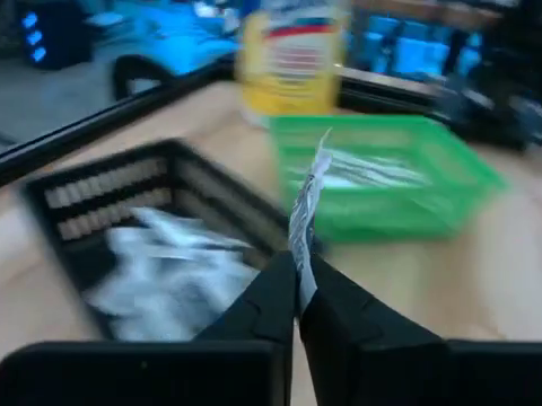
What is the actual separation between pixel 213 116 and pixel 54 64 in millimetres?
3229

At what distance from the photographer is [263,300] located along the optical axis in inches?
2.87

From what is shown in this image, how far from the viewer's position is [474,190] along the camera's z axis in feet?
0.84

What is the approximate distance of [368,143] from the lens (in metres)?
0.34

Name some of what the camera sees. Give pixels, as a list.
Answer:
- small white packet (307, 209)

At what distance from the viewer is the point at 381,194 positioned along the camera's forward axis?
0.24 m

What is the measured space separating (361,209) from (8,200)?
276 mm

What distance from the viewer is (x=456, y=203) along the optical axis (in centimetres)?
26.3

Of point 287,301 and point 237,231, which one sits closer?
point 287,301

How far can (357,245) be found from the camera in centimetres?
27.7

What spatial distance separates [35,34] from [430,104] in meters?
3.35

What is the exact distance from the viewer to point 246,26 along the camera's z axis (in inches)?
14.88

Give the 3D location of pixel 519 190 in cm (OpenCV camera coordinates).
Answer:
(24.5, -1.3, 36.3)

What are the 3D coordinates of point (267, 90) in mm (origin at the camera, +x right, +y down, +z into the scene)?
(-4, -121, 395)

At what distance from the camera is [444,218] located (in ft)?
0.89

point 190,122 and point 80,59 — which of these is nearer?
point 190,122

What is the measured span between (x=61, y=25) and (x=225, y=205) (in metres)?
3.46

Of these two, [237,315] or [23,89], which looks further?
[23,89]
